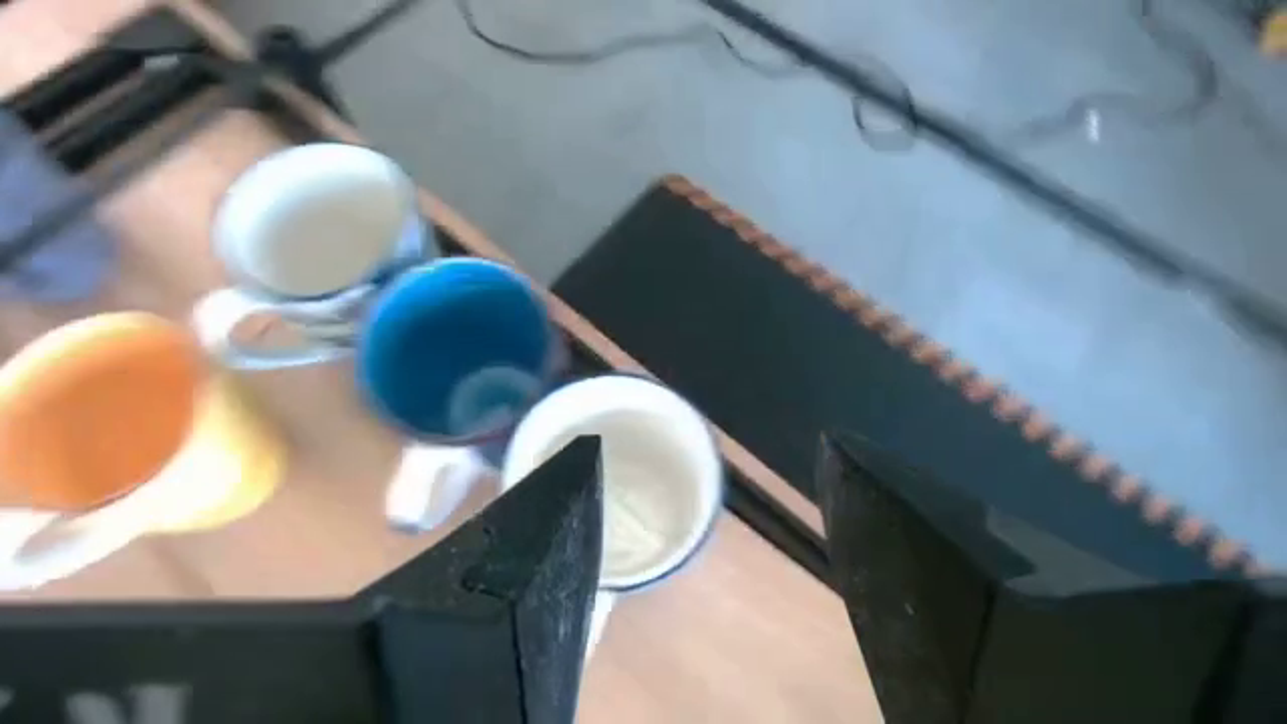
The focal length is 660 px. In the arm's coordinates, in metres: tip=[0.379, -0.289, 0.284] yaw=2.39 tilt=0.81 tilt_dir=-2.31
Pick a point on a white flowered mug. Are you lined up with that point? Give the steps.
White flowered mug: at (626, 473)
Spot straight below the gripper: (672, 611)
Offset right in the picture ≈ -0.018 m
Offset up in the picture ≈ 0.040 m
Picture right, in the arm's axes = (cos(yaw), sin(yaw)) = (cos(2.39), sin(2.39)) = (-0.731, 0.683)
Picture up, in the arm's axes = (-sin(yaw), cos(yaw)) = (-0.683, -0.731)
Move = offset right · picture right + offset up · picture up = -0.018 · (-0.731, 0.683) + 0.040 · (-0.683, -0.731) = (-0.014, -0.042) m
Target = tip + move = (0.379, -0.289) + (-0.014, -0.042) = (0.365, -0.331) m
Length of the move = √((-0.014)² + (-0.042)²) = 0.044 m
Lined up (within 0.02 m)? 0.044 ≥ 0.02, so no
